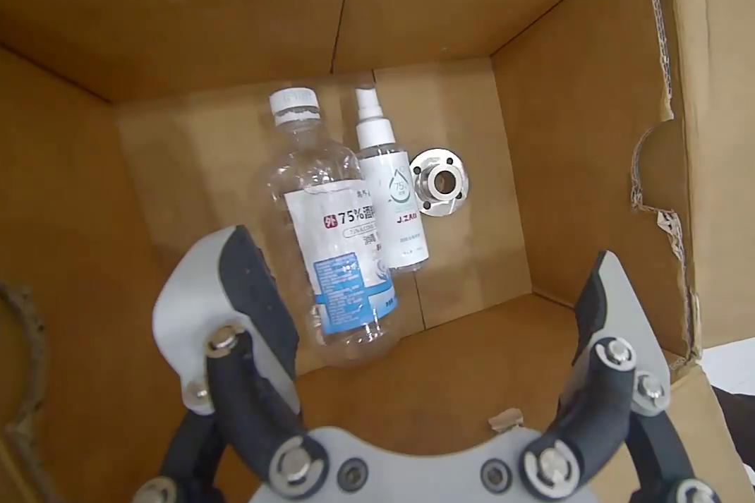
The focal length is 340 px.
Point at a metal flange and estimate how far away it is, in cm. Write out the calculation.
Pixel: (440, 182)
Endpoints: (432, 148), (449, 215)
Span in the image = sqrt((449 - 432)^2 + (215 - 148)^2) = 69 px
Real span ≈ 5.5 cm
Depth = focal length * real span / span in the image = 340 * 5.5 / 69 = 27.1 cm
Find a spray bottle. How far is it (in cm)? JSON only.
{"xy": [393, 192], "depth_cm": 23.8}
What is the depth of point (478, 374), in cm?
22.9
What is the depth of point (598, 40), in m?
0.199
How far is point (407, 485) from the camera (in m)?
0.057
